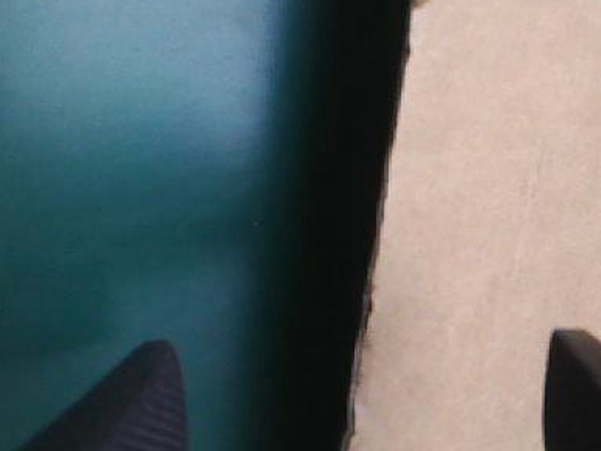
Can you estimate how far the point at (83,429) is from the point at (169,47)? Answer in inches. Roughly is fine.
about 3 in
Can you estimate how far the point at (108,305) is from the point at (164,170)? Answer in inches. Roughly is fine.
about 1 in
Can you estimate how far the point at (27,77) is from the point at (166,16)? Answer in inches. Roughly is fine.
about 1 in
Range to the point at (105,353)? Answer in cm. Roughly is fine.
about 15 cm
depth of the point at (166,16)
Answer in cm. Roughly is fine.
about 14 cm
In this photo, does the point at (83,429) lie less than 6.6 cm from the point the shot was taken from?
no
